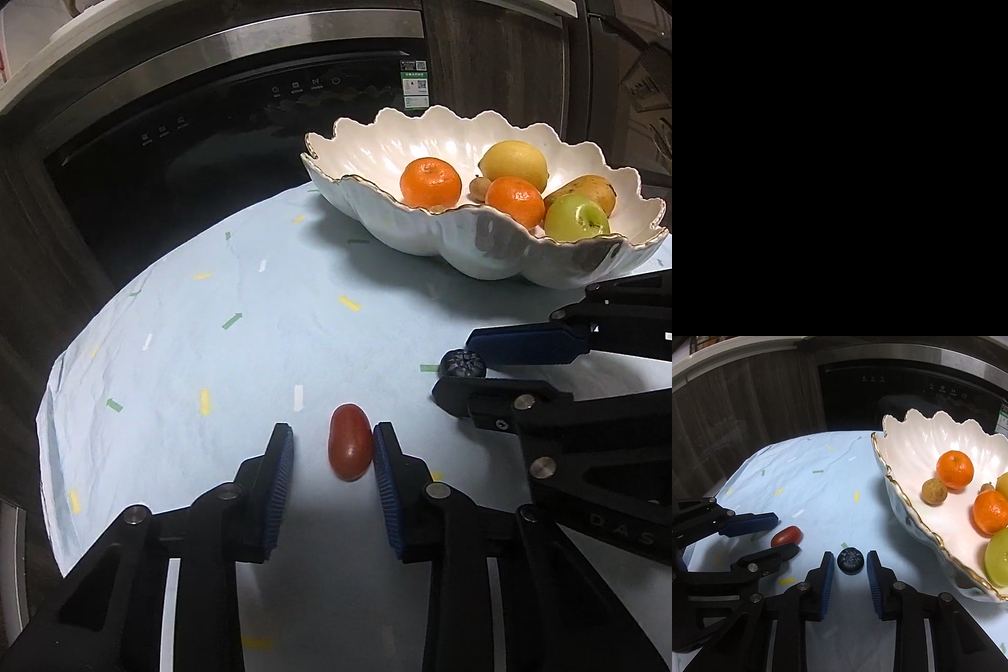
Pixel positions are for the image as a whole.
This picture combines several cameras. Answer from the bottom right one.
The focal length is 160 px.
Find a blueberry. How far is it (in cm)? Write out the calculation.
Position in the image: (850, 560)
Endpoints: (840, 552), (861, 570)
Span in pixels = sqrt((861 - 840)^2 + (570 - 552)^2) = 28 px
Physical span: about 2.1 cm
Distance from the camera = focal length * physical span / span in pixels = 160 * 2.1 / 28 = 12.0 cm
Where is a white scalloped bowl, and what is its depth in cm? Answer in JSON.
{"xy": [901, 496], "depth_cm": 7.4}
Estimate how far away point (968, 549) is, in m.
0.11
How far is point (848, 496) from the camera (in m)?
0.17
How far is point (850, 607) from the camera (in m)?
0.10
